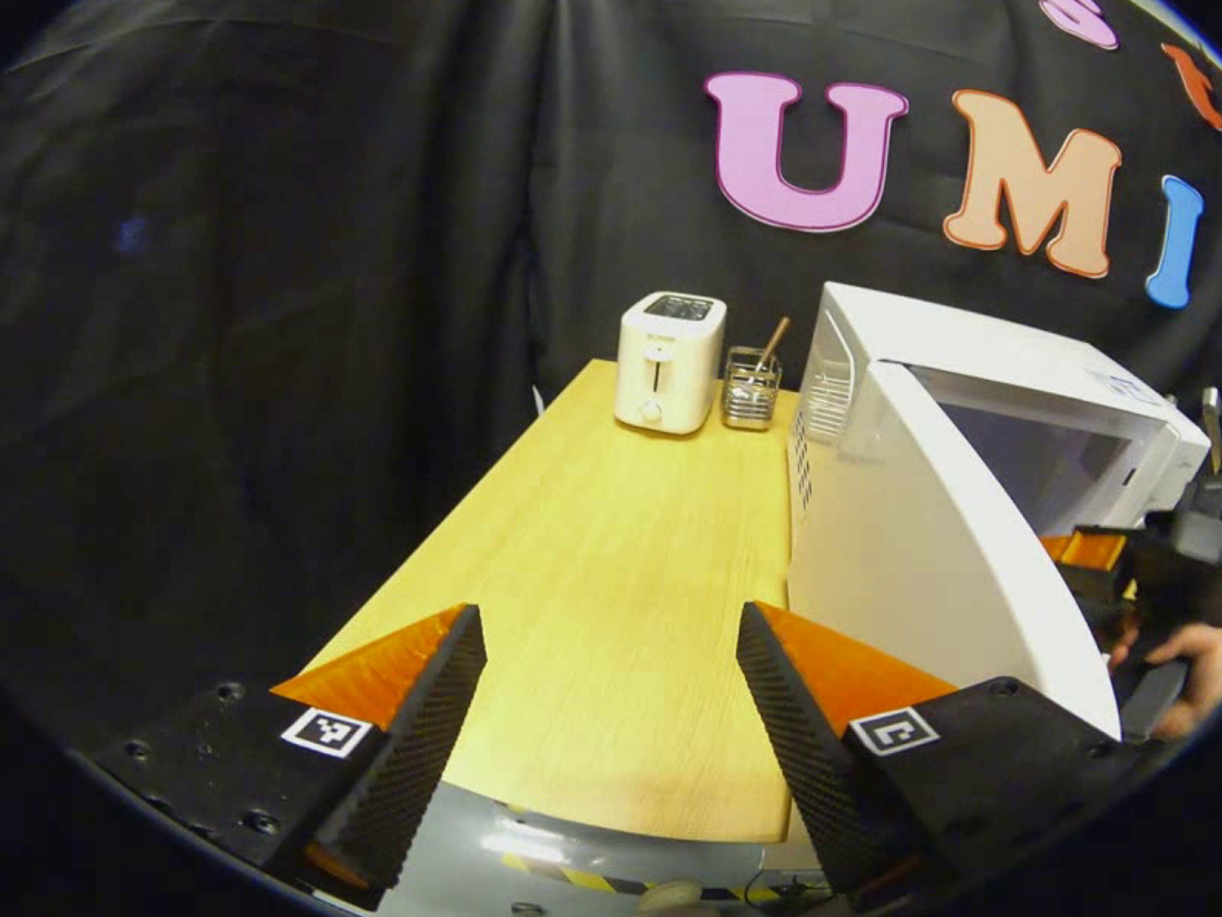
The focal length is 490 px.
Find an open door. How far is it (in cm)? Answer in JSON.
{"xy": [938, 558], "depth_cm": 17.1}
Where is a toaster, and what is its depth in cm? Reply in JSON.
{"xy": [670, 362], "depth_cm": 58.8}
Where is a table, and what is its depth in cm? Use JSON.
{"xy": [616, 604], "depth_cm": 36.3}
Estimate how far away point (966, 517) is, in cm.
15.9
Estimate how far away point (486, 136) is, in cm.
64.4
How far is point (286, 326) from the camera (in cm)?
41.7
